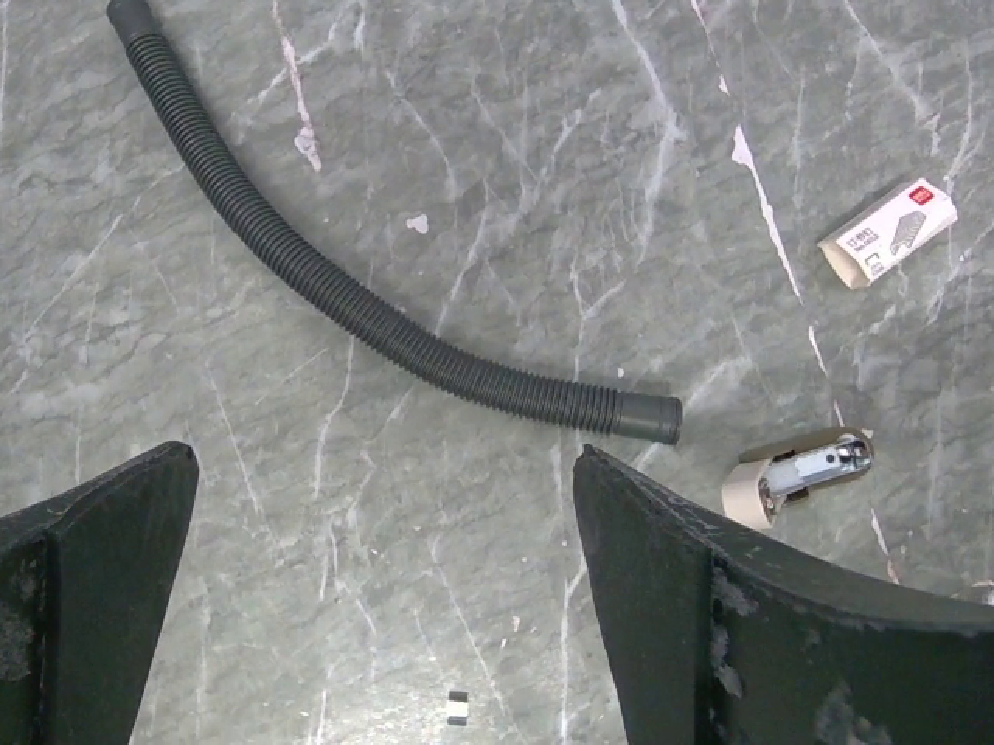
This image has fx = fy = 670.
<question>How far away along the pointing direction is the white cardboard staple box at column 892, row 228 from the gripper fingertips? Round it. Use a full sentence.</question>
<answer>The approach depth from the fingertips to the white cardboard staple box at column 892, row 228 is about 0.19 m.</answer>
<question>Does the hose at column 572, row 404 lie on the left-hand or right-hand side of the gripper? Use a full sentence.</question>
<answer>The lateral correction needed for the hose at column 572, row 404 is to the right.</answer>
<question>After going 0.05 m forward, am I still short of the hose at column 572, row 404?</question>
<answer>yep</answer>
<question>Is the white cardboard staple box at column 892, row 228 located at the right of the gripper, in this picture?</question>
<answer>yep</answer>
